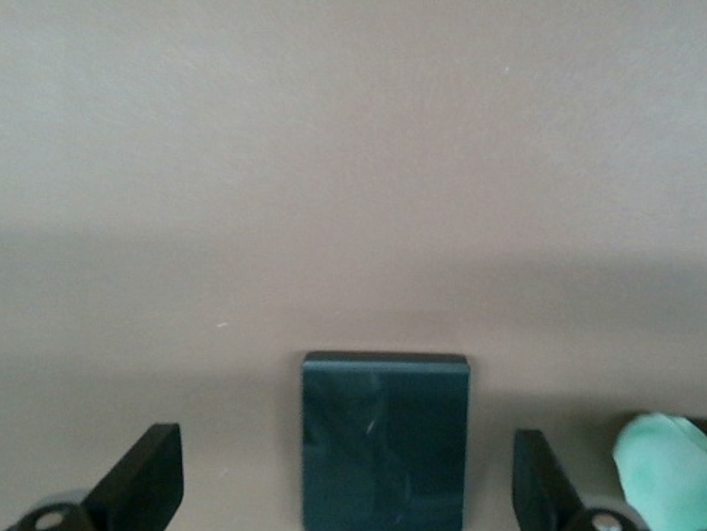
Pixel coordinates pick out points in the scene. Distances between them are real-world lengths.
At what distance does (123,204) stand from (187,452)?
0.12m

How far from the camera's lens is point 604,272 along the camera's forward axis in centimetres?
24.1

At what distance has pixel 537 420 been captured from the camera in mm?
253

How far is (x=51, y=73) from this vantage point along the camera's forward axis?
0.24 m

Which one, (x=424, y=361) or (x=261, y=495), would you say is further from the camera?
(x=261, y=495)

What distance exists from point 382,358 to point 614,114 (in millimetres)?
144

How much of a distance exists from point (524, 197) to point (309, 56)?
0.11 metres

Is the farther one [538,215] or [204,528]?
[204,528]

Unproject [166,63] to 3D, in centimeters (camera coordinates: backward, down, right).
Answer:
(-23.9, -8.5, -7.9)

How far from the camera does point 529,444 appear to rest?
135mm

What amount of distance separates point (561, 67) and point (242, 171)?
0.14 metres

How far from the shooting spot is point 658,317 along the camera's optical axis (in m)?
0.24

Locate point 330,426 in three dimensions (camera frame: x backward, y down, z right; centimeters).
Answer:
(-24.9, 7.0, -1.0)

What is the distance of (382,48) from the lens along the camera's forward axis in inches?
9.13

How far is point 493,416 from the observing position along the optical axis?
254mm

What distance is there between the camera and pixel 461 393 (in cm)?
24.1

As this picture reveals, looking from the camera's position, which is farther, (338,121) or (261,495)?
(261,495)

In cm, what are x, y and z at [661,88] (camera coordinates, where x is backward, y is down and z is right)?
(-22.7, -7.5, 13.1)

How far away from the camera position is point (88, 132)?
245 mm

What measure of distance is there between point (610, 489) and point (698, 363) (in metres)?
0.07

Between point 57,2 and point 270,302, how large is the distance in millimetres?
155
